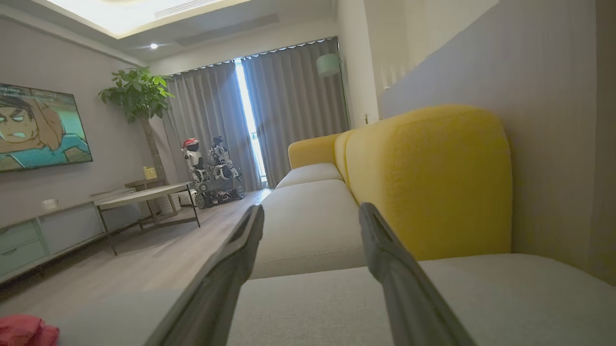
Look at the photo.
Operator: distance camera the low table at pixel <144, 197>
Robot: Roughly 205.7 centimeters.
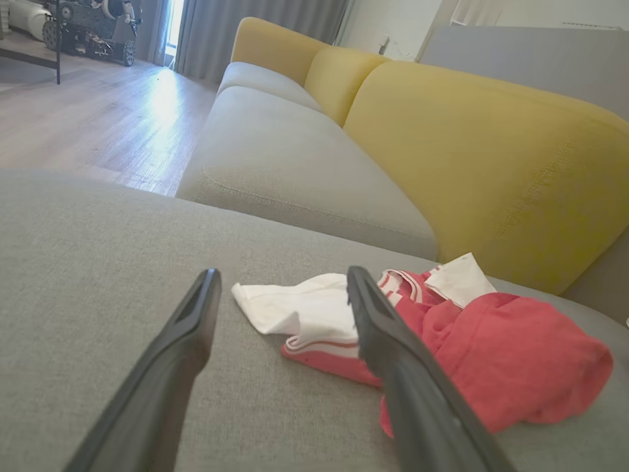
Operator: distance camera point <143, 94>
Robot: Roughly 208.9 centimeters.
